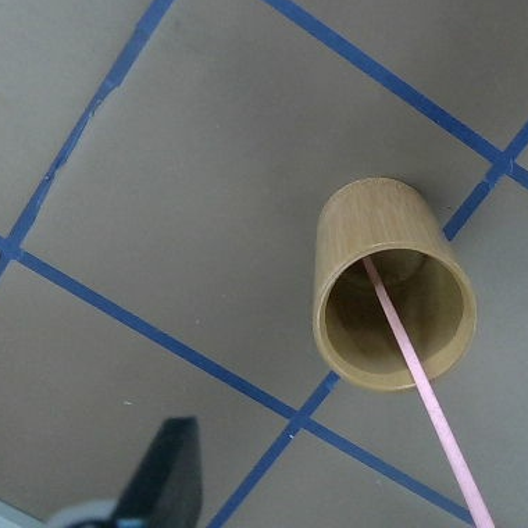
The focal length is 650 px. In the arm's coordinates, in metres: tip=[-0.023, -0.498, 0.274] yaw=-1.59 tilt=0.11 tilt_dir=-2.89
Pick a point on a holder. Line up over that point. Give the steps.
Holder: pixel (367, 216)
Where the gripper would land: (357, 242)
Gap right in the image ≈ 0.008 m
Gap up in the image ≈ 0.005 m
Image right, in the arm's axes = (cos(yaw), sin(yaw)) = (cos(-1.59), sin(-1.59)) = (-0.019, -1.000)
Image up, in the arm's axes = (-sin(yaw), cos(yaw)) = (1.000, -0.019)
Move = gap right × image right + gap up × image up = 0.008 × (-0.019, -1.000) + 0.005 × (1.000, -0.019) = (0.005, -0.008) m
New position = tip + move = (-0.023, -0.498) + (0.005, -0.008) = (-0.018, -0.506) m
Distance to move = √(0.005² + (-0.008)²) = 0.009 m
Lined up before the move (within 0.02 m)? 0.009 < 0.02, so yes
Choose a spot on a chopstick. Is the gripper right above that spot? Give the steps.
Chopstick: pixel (441, 425)
Where the gripper would land: (357, 242)
Gap right in the image ≈ 0.036 m
Gap up in the image ≈ -0.077 m
Image right, in the arm's axes = (cos(yaw), sin(yaw)) = (cos(-1.59), sin(-1.59)) = (-0.019, -1.000)
Image up, in the arm's axes = (-sin(yaw), cos(yaw)) = (1.000, -0.019)
Move = gap right × image right + gap up × image up = 0.036 × (-0.019, -1.000) + (-0.077) × (1.000, -0.019) = (-0.078, -0.035) m
New position = tip + move = (-0.023, -0.498) + (-0.078, -0.035) = (-0.101, -0.533) m
Distance to move = √((-0.078)² + (-0.035)²) = 0.085 m
Lined up (within 0.02 m)? 0.085 ≥ 0.02, so no
